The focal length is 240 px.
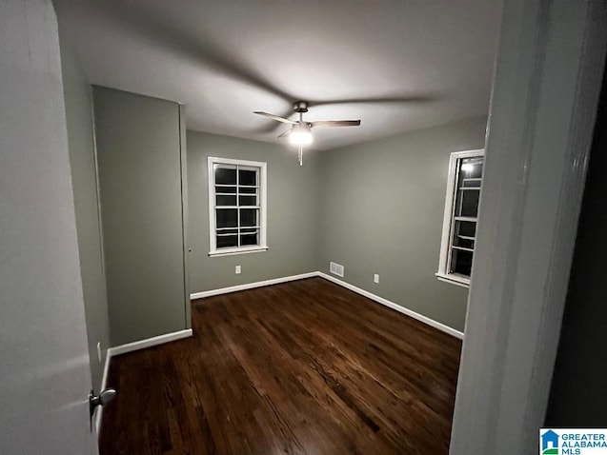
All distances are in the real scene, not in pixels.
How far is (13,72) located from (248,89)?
1837mm

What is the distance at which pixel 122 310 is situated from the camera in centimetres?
226

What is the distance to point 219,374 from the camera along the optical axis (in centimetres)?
206

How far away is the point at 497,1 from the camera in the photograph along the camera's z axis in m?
1.09

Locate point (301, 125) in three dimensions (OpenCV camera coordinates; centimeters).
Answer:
(-2, -93, 217)

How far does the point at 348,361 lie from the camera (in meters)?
2.27

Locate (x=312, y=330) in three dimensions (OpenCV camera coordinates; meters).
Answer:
(0.10, 1.21, 2.80)

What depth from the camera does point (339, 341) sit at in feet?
8.54

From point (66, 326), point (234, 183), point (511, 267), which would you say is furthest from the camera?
point (234, 183)

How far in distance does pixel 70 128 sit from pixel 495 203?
1.89 metres

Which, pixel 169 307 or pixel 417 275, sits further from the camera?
pixel 417 275

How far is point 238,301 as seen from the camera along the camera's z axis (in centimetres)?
353

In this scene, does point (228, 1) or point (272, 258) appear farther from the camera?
point (272, 258)

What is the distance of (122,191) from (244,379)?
6.44 ft

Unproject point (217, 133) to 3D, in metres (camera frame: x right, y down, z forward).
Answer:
(-1.23, -1.34, 3.42)

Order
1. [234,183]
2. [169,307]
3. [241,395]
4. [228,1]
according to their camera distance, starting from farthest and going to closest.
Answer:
[234,183] → [169,307] → [241,395] → [228,1]

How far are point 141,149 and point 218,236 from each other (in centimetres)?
179

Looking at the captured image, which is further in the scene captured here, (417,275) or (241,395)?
(417,275)

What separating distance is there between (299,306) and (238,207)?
179 cm

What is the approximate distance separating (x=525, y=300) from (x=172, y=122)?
2744 mm

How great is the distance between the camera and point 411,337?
8.95 ft

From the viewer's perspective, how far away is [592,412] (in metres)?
0.42

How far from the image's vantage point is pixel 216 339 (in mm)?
2576
